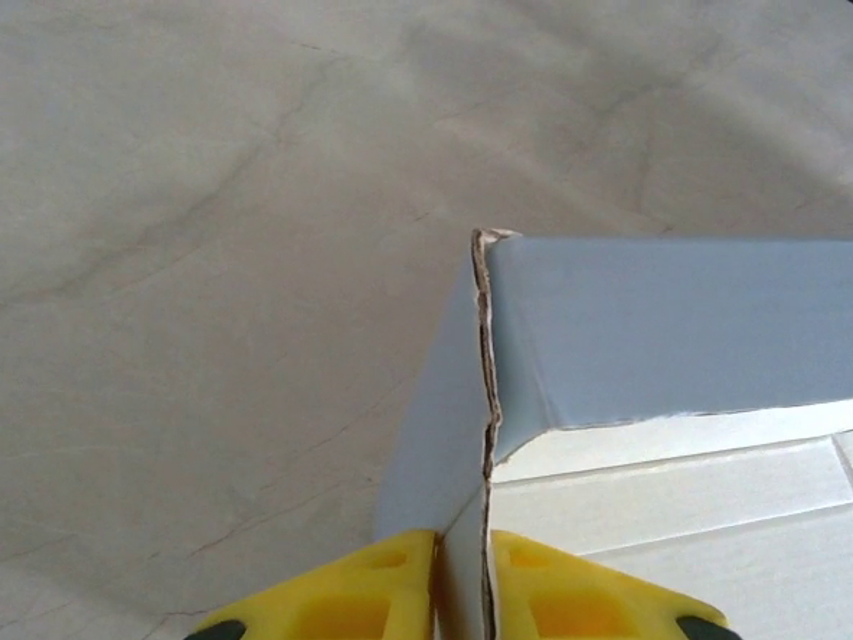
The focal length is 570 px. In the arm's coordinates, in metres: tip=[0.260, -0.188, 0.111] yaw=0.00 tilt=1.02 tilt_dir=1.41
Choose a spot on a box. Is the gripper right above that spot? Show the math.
Box: pixel (689, 414)
Going straight down, the gripper lands at: (457, 562)
Error right in the picture ≈ 0.024 m
Error up in the picture ≈ 0.014 m
Picture right, in the arm's axes = (cos(yaw), sin(yaw)) = (cos(0.00), sin(0.00)) = (1.000, 0.000)
Picture up, in the arm's axes = (-sin(yaw), cos(yaw)) = (0.000, 1.000)
Move = error right × picture right + error up × picture up = 0.024 × (1.000, 0.000) + 0.014 × (0.000, 1.000) = (0.024, 0.014) m
Goal = tip + move = (0.260, -0.188) + (0.024, 0.014) = (0.284, -0.174) m
Length of the move = √(0.024² + 0.014²) = 0.028 m
Lined up (within 0.02 m)? 0.028 ≥ 0.02, so no
